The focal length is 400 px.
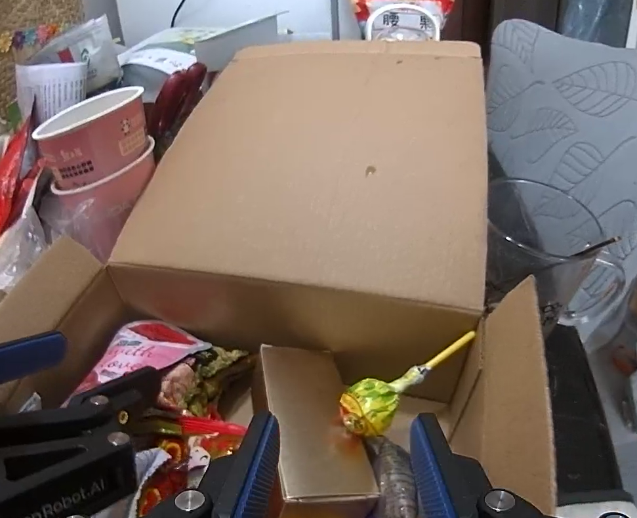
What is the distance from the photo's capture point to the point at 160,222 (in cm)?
25.0

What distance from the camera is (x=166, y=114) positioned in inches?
11.86

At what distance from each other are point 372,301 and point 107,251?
7.09 inches

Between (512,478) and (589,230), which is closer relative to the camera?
(512,478)

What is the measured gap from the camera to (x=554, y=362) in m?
0.257

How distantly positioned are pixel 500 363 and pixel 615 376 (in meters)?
1.229

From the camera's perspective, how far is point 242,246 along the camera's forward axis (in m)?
0.227

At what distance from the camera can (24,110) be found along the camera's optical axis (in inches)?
13.81

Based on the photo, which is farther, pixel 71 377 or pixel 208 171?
pixel 208 171

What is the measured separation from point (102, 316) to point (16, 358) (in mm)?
90

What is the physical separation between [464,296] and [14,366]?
22.4cm

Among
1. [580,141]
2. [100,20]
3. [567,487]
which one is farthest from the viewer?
[580,141]

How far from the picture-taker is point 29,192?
0.839 feet

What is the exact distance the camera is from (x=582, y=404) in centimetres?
22.7

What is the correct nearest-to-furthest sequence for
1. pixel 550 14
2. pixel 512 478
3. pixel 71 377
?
pixel 512 478, pixel 71 377, pixel 550 14

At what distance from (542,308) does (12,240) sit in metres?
0.342

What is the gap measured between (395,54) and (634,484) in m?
0.561

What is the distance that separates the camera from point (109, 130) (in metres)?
0.231

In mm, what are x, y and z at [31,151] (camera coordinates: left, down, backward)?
(274, -112, -307)

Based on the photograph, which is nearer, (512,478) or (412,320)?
(512,478)

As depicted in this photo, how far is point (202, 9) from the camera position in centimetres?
67.7

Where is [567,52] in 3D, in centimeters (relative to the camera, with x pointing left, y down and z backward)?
(-33.6, -30.6, -43.5)

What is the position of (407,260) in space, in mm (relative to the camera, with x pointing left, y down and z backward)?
(-45, 1, -204)
